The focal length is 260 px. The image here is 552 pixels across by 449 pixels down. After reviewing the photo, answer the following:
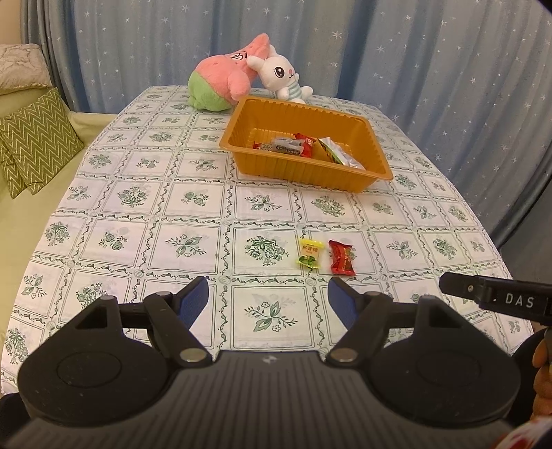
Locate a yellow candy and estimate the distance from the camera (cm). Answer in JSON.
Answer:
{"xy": [310, 255], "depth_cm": 30.5}

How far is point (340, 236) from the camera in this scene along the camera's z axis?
1.142 ft

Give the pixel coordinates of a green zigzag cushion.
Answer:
[35,141]

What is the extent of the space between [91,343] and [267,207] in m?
0.32

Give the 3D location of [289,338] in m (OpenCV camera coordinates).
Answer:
(0.021, 0.122, 0.241)

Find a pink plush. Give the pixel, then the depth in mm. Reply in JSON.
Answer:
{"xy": [224, 80], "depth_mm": 502}

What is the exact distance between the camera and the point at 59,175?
0.83 metres

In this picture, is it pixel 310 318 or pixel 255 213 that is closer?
pixel 310 318

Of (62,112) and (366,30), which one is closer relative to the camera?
(366,30)

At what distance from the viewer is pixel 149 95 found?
0.64 meters

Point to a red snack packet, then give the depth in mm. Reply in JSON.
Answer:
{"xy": [341, 257], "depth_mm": 302}

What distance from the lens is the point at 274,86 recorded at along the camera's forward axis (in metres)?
0.56

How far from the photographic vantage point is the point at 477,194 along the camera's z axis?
99.0cm

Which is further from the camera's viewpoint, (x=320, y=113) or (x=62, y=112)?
(x=62, y=112)

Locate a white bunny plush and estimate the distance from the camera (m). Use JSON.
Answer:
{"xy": [281, 78], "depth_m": 0.550}

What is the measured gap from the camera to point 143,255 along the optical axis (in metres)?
0.28

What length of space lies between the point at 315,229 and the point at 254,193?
10.7cm

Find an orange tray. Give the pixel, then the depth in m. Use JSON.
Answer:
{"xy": [348, 178], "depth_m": 0.388}

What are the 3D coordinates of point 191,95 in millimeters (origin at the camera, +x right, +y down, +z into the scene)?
(-186, -299, 554)

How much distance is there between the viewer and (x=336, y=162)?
0.43 metres

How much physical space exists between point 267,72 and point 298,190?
33.2 cm

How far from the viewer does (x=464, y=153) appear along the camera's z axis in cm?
84.2

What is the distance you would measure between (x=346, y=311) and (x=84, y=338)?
0.339 feet
